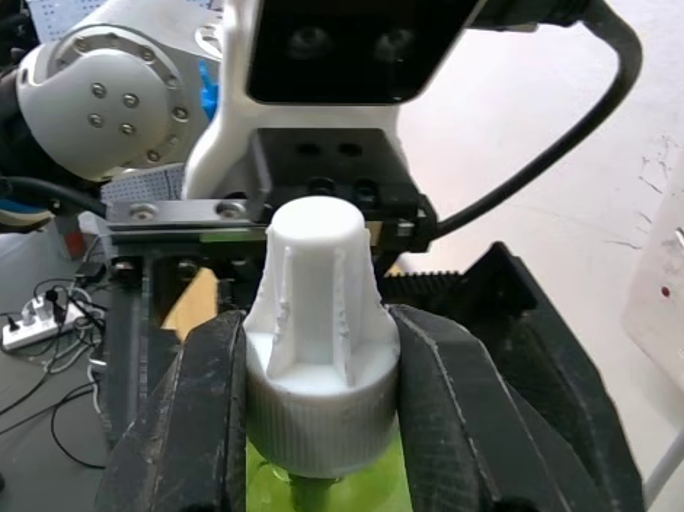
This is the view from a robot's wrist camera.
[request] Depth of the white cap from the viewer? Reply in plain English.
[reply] Somewhere near 8.4 cm.
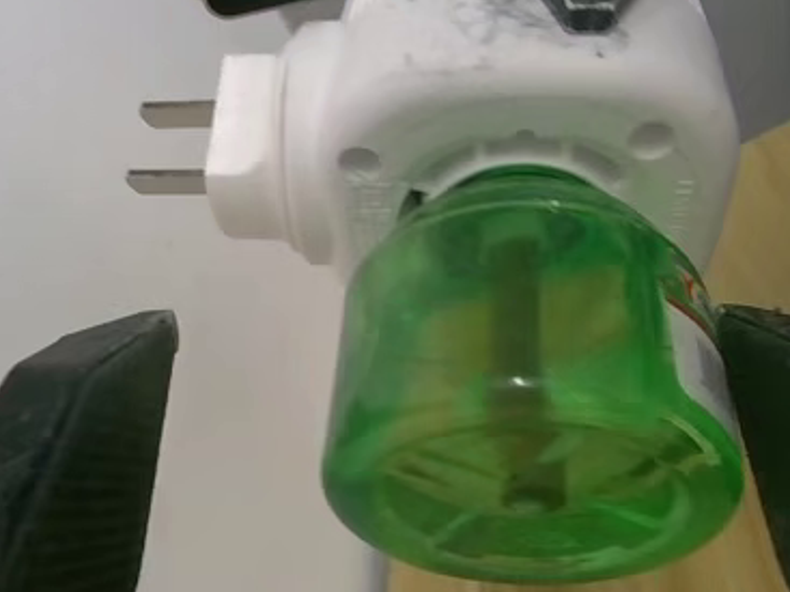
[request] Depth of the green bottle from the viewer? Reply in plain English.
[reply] Somewhere near 8.3 cm.
